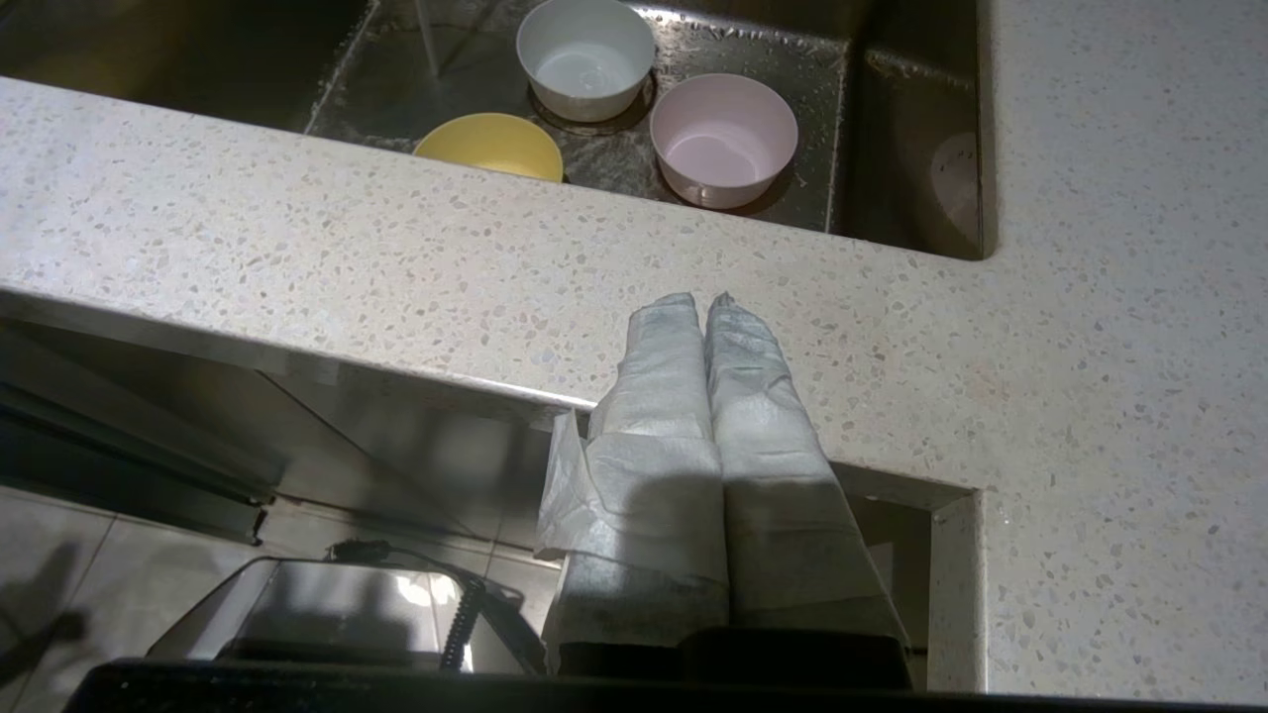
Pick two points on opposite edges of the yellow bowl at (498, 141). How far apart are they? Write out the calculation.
Real size ≈ 10.7 cm
Edge pixels: (433, 130), (560, 153)
Size in pixels = √((560 - 433)² + (153 - 130)²) = 129 px
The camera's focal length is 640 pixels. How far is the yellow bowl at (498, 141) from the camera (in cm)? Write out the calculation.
Depth = focal length × real size / size in pixels = 640 × 10.7 / 129 = 53.1 cm
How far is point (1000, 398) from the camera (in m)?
0.246
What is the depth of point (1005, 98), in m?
0.311
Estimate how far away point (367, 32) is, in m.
0.628
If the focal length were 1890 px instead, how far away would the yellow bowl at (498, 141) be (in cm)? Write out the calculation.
Depth = focal length × real size / size in pixels = 1890 × 10.7 / 129 = 156.8 cm
